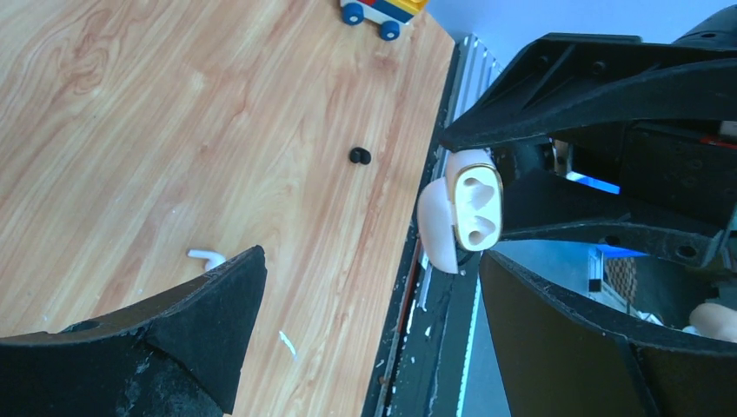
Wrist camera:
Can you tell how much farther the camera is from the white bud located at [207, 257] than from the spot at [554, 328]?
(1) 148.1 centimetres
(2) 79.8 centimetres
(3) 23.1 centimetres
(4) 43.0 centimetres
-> 3
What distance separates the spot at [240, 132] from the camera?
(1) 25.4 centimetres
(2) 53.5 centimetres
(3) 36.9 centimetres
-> 3
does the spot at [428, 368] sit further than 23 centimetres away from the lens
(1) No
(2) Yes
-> 2
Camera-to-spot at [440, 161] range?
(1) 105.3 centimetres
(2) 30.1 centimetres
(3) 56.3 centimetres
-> 3
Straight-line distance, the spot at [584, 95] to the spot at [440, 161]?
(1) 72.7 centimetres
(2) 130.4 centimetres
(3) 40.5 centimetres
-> 3
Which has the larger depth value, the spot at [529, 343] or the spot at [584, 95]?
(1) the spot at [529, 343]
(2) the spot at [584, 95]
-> 2
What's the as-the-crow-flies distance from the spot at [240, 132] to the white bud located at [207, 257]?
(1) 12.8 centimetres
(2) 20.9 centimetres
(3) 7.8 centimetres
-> 1
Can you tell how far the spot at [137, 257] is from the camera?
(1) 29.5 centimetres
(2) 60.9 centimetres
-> 1
